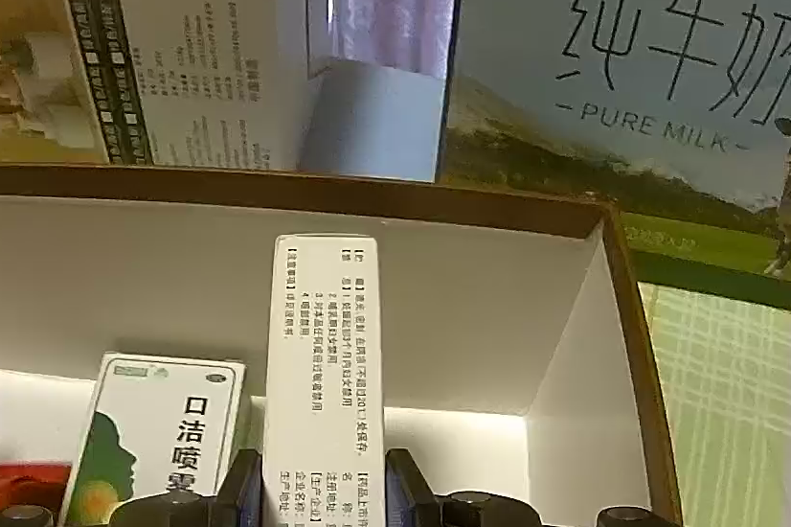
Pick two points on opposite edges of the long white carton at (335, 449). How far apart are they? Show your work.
Actual span ≈ 2.3 cm
Opposite edges: (264, 449), (382, 449)
Apparent span = 382 − 264 = 118 px
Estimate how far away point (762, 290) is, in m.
0.31
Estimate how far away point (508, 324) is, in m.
0.23
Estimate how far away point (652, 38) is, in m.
0.23
